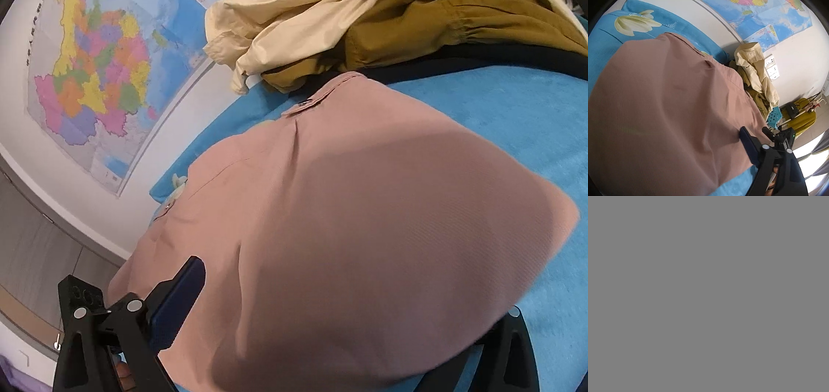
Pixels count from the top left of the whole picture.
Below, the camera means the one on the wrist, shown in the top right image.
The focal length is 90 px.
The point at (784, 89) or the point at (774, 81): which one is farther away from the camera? the point at (784, 89)
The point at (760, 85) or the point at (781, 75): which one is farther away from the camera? the point at (781, 75)
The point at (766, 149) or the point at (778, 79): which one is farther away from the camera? the point at (778, 79)
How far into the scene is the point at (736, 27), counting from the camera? 265 mm
